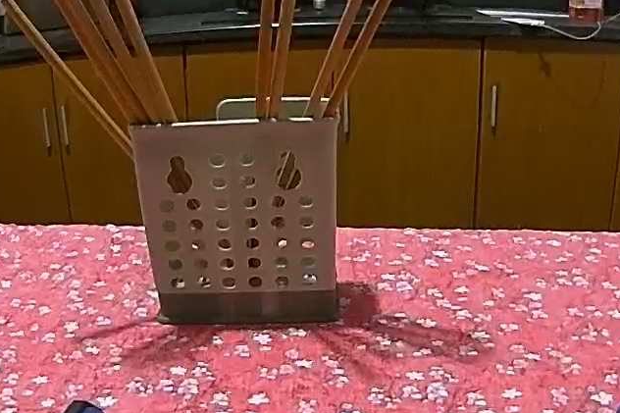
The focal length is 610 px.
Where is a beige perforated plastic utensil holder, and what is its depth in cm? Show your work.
Location: (236, 199)
Edges: (145, 225), (335, 219)
Span in pixels = √((335 − 145)² + (225 − 219)²) = 190 px
True span ≈ 12.6 cm
Distance from the camera = focal length × true span / span in pixels = 610 × 12.6 / 190 = 40.5 cm
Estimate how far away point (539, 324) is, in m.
0.41
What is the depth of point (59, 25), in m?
1.83
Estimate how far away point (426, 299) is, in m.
0.45
